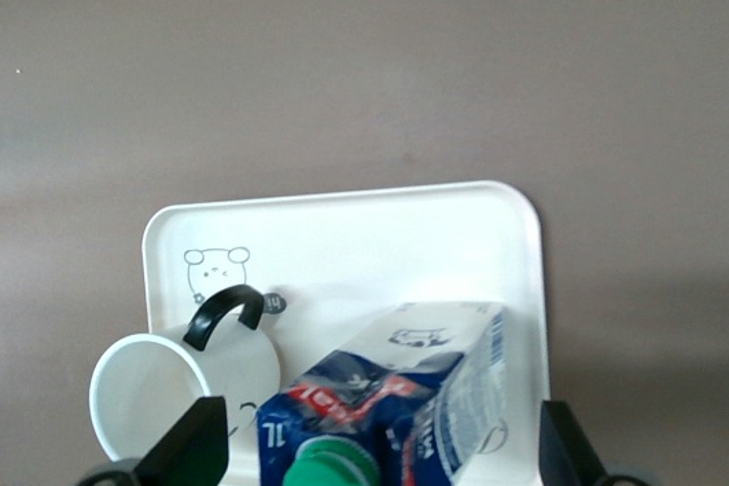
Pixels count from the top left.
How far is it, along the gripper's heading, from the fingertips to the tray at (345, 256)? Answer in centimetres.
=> 22
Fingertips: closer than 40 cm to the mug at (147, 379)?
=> Yes.
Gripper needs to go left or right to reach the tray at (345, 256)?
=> left
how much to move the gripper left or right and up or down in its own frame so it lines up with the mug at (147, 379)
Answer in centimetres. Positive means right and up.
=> -18, -8
